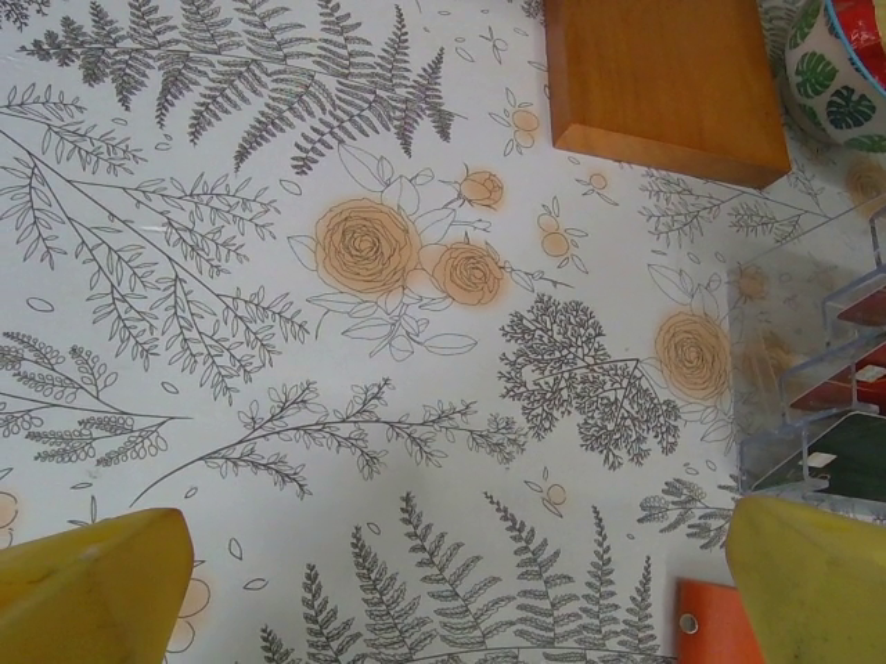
Input: Which way, left or right, should the view swing so the shot moves off the cards at 865,457 and onto the brown wooden block at 665,83?
Output: left
Input: If the image is given a quarter turn clockwise, would the brown wooden block at 665,83 end up above or below the cards at 865,457?
Output: above
Input: If the items were numbered upward starting from the bottom of the picture, which of the cards at 865,457 or the brown wooden block at 665,83 gets the smaller number?
Output: the cards
